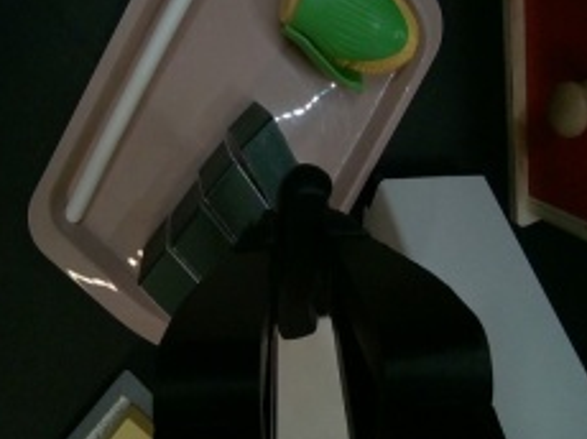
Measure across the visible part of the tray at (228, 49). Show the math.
Actual size ≈ 16.5 cm
Opposite edges: (118, 26), (369, 167)
Size in the image = √((369 - 118)² + (167 - 26)²) = 288 px
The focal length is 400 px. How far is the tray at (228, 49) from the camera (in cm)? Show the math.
Distance = focal length × actual size / size in the image = 400 × 16.5 / 288 = 22.9 cm
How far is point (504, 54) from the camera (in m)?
0.288
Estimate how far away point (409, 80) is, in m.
0.260
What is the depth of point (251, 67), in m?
0.248
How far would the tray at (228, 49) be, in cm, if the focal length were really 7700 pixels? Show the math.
Distance = focal length × actual size / size in the image = 7700 × 16.5 / 288 = 441.1 cm
